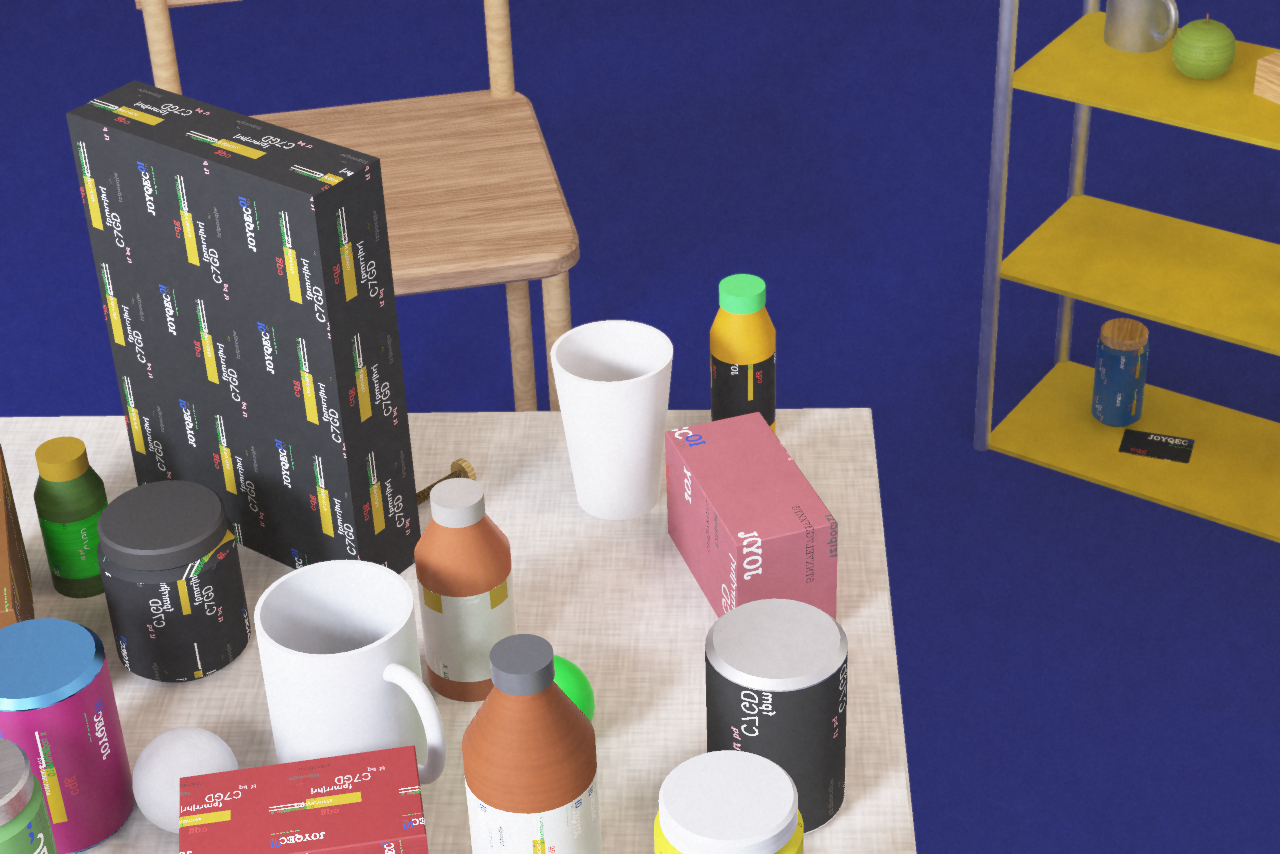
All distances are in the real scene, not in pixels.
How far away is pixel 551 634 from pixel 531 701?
292mm

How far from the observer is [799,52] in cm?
377.4

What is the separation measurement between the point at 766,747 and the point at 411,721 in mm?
196

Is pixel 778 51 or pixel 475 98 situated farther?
pixel 778 51

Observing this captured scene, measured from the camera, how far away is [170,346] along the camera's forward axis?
1.354 m

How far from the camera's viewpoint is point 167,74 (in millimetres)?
2484

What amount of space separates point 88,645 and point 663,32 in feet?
9.328

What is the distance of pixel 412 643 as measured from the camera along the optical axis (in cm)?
117.5

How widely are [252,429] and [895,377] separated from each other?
5.443 feet

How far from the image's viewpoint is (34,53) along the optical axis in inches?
152.72

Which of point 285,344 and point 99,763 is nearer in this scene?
point 99,763

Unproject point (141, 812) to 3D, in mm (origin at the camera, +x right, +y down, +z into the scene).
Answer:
(-273, 211, 1210)

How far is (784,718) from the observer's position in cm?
112.5

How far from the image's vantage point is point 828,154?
11.312ft

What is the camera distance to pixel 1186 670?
7.835 feet

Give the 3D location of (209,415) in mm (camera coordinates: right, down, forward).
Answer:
(-266, -7, 1364)

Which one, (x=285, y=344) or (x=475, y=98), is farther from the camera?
(x=475, y=98)
